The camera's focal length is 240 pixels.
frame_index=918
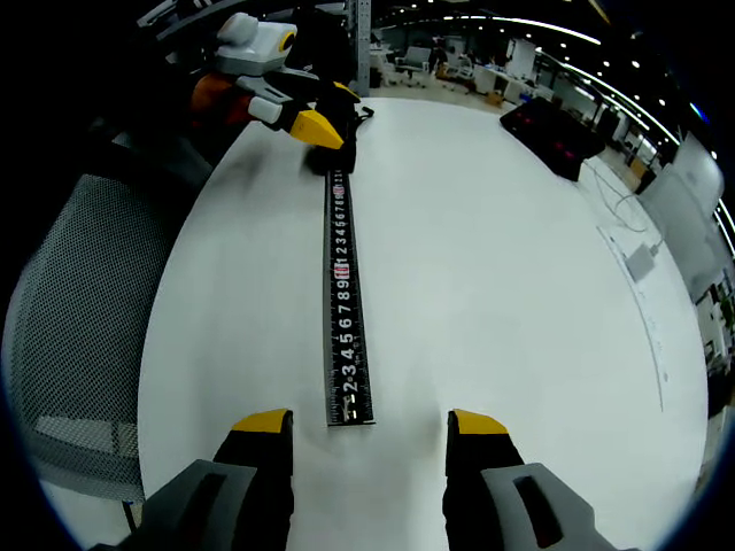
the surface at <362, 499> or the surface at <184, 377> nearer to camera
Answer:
The closer one is the surface at <362, 499>.
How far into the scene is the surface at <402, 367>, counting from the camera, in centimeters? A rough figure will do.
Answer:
Approximately 15 cm.
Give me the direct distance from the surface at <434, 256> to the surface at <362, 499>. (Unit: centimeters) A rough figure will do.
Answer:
18 cm
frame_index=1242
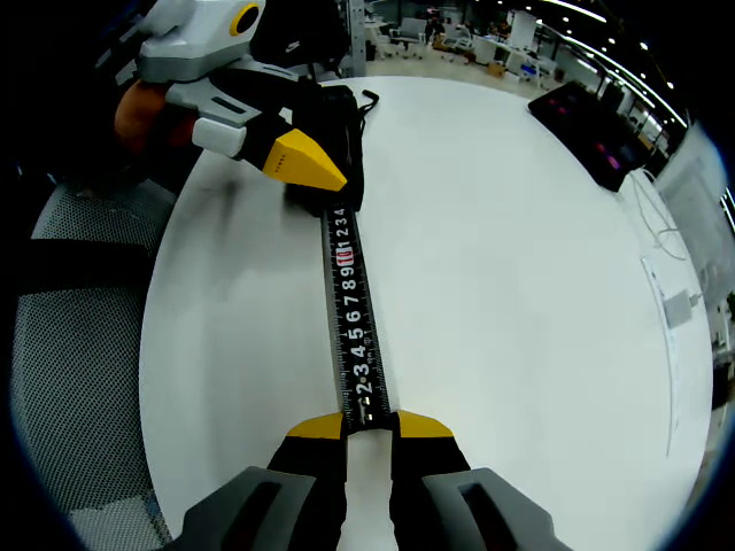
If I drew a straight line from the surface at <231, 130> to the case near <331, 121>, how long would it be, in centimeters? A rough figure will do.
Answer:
About 6 cm apart.
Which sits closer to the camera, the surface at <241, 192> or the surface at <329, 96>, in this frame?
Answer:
The surface at <329, 96> sits closer.
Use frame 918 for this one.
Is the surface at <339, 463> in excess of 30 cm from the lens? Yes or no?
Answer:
No.
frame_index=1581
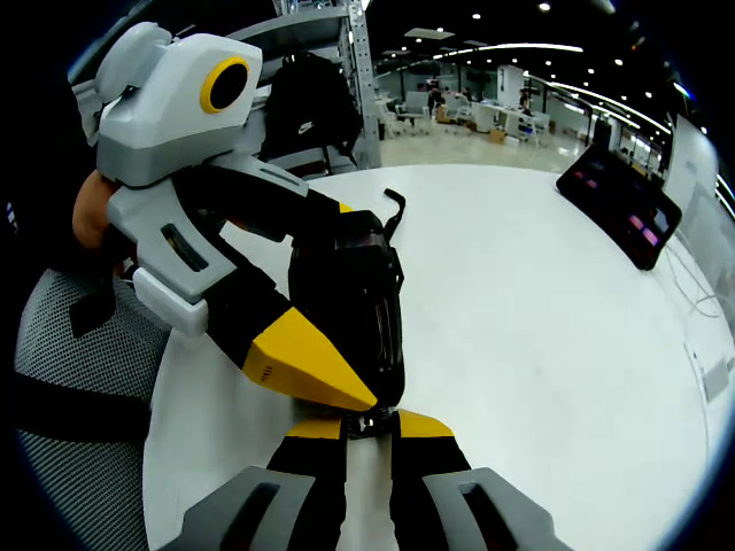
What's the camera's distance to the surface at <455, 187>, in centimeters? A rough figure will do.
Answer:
Somewhere near 32 cm.
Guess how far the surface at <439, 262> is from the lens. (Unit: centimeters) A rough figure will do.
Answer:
21 cm.
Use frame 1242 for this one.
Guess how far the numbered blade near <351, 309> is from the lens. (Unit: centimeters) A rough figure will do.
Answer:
The camera is 13 cm from the numbered blade near <351, 309>.
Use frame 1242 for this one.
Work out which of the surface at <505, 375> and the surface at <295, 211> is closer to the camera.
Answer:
The surface at <505, 375> is in front.
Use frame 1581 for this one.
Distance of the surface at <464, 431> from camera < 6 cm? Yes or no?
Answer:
No.
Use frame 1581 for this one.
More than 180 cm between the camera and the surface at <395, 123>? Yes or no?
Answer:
Yes.
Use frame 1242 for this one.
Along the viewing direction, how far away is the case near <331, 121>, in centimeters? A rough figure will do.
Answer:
13 cm from the camera.
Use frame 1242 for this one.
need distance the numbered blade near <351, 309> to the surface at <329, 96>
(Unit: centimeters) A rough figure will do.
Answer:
It comes to 14 cm.
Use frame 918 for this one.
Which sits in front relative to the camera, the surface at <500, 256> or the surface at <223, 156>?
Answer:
The surface at <500, 256> is closer.
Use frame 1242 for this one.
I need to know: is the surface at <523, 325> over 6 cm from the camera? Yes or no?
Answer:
Yes.
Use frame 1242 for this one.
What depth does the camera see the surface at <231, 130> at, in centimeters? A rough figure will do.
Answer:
Depth: 10 cm.
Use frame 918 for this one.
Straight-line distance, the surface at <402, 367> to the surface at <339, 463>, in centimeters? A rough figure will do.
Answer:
Around 7 cm, point to point.
